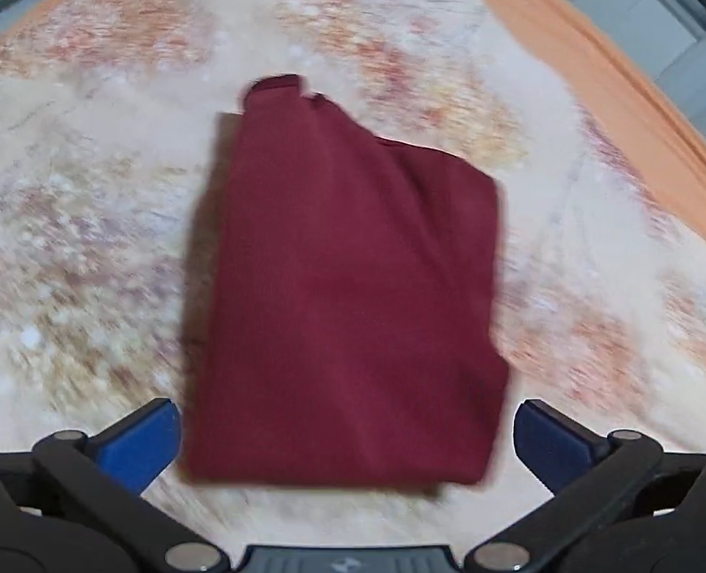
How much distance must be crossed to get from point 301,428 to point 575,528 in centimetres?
22.6

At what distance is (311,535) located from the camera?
28.3cm

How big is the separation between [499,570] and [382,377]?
25.2cm

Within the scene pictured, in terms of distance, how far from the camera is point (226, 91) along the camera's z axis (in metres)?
0.366

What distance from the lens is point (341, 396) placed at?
293 millimetres

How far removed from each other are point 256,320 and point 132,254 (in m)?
0.089

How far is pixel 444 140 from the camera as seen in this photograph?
17.79 inches

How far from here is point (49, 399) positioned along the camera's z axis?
247mm

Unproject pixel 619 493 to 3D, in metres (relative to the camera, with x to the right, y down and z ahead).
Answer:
(0.042, 0.033, 0.071)

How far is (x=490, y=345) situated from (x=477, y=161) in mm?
200

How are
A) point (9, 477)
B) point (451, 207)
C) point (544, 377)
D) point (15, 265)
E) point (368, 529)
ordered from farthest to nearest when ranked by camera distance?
point (544, 377) > point (451, 207) > point (368, 529) > point (15, 265) > point (9, 477)

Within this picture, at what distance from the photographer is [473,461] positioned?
323mm

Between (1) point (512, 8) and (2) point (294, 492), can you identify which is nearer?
(2) point (294, 492)

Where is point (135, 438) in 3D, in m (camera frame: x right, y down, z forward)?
(-0.048, 0.034, 0.107)

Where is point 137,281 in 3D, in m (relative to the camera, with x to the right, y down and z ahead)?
(-0.126, -0.003, 0.291)

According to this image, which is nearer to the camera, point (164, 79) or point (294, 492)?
point (294, 492)

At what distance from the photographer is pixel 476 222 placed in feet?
1.238

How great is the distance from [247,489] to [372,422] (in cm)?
8.2

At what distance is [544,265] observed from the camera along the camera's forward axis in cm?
47.5

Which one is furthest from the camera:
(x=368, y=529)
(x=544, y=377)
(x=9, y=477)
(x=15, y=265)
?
(x=544, y=377)

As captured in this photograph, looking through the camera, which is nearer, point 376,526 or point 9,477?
point 9,477

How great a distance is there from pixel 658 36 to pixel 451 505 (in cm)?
250.7

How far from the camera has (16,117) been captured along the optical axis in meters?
0.294
